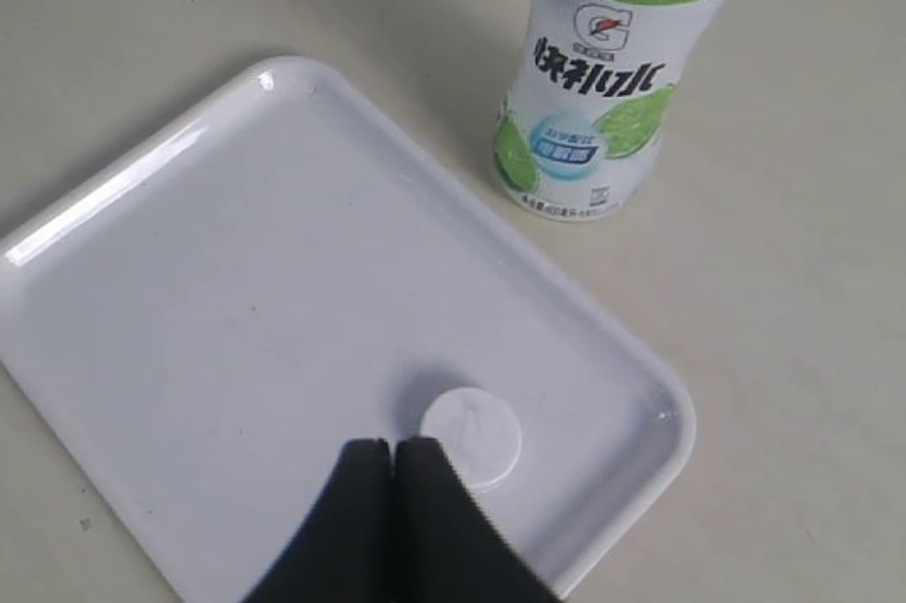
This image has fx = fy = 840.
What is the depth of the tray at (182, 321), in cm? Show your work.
True size: about 20.0 cm
Edge pixels: (131, 534), (522, 238)
Size in the image = sqrt((522 - 131)^2 + (534 - 238)^2) = 490 px
Depth = focal length * true size / size in the image = 840 * 20.0 / 490 = 34.3 cm
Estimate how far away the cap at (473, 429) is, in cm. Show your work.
True size: about 4.0 cm
Edge pixels: (440, 394), (512, 471)
Size in the image = sqrt((512 - 440)^2 + (471 - 394)^2) = 105 px
Depth = focal length * true size / size in the image = 840 * 4.0 / 105 = 32.0 cm
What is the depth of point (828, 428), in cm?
33.7
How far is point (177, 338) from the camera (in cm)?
35.6
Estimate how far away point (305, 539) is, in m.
0.089
